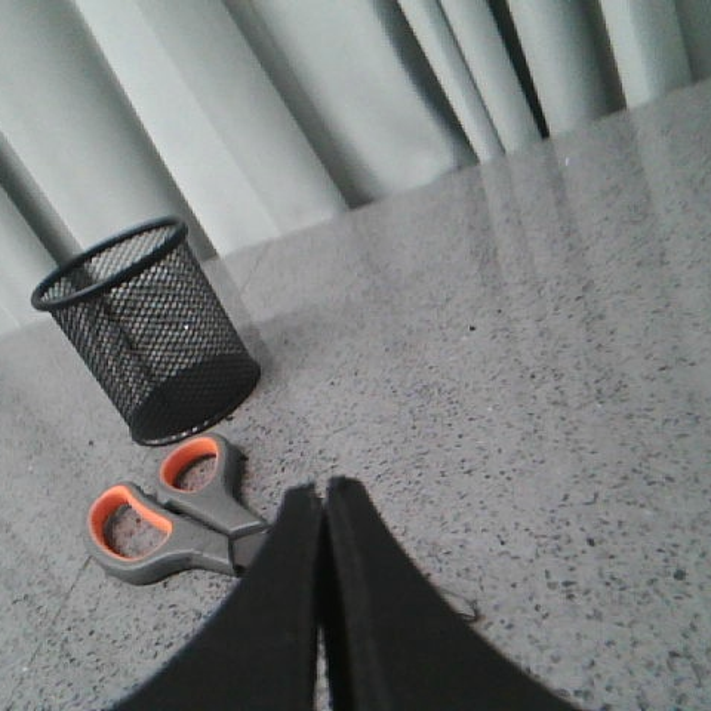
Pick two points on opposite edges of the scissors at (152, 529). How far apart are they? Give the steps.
Physical size ≈ 6.9 cm
Opposite edges: (89, 553), (235, 499)
Apparent size = √((235 - 89)² + (553 - 499)²) = 156 px
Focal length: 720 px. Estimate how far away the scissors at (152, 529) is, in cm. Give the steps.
Distance = focal length × physical size / apparent size = 720 × 6.9 / 156 = 31.8 cm
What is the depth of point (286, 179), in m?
0.61
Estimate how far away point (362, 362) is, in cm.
38.0
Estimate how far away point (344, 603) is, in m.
0.08
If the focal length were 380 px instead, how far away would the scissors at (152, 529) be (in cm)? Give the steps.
Distance = focal length × physical size / apparent size = 380 × 6.9 / 156 = 16.8 cm
